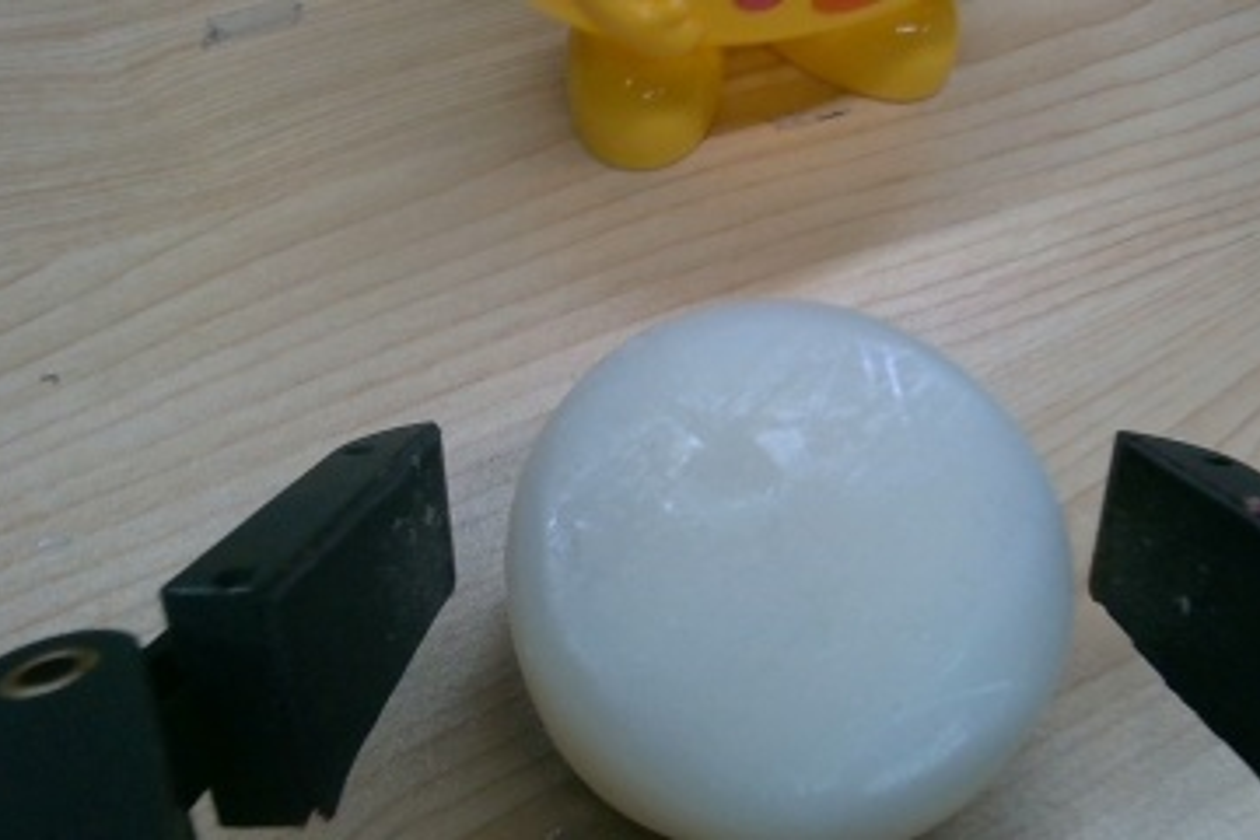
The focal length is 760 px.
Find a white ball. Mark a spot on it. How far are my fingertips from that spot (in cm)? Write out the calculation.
Where the fingertips would meet: at (761, 471), depth ≈ 11.4 cm
White ball: at (792, 568), depth ≈ 8.0 cm
Ahead = object depth − fingertip depth = 8.0 − 11.4 = -3.4 cm
Right of the fingertips ≈ 0.0 cm
Down from the fingertips ≈ 0.8 cm
Straight-line distance = √(ahead² + right² + down²) = √((-3.4)² + 0.0² + 0.8²) = 3.5 cm
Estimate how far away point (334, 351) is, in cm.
13.2
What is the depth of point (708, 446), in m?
0.085
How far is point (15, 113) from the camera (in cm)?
15.3
